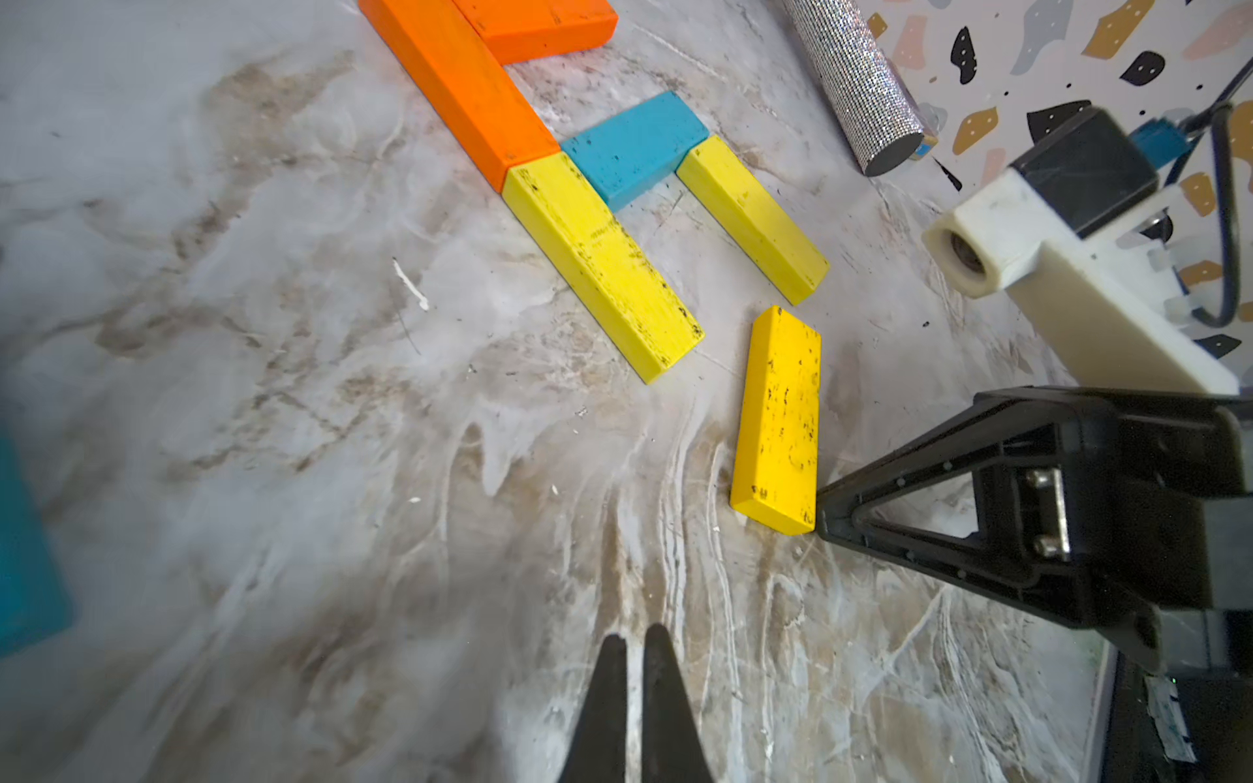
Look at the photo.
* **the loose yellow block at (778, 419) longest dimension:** 0.091 m
